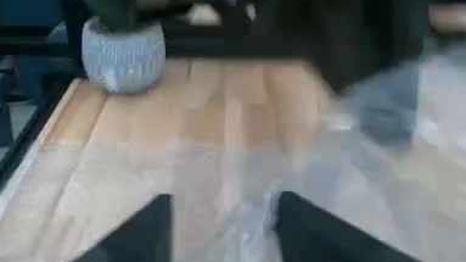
forward reach from the jaw tips to the bubble wrap at (222, 247) (cm):
15.0
gripper-frame vertical shift to the bubble wrap at (222, 247) (cm):
down: 12.2
